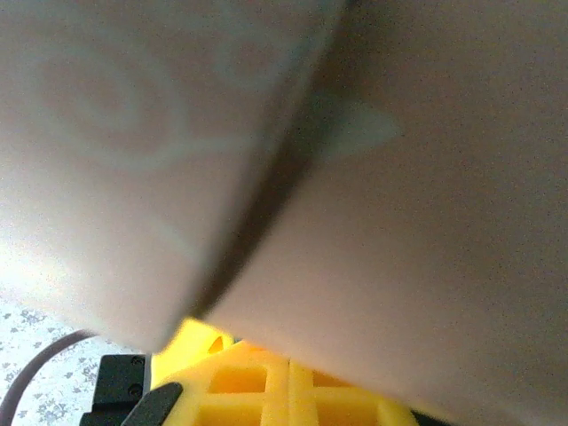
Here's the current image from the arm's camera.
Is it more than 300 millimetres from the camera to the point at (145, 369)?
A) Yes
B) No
B
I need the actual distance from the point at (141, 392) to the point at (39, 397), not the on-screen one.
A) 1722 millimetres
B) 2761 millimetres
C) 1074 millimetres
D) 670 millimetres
D
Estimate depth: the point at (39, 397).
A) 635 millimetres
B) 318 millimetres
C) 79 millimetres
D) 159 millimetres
A
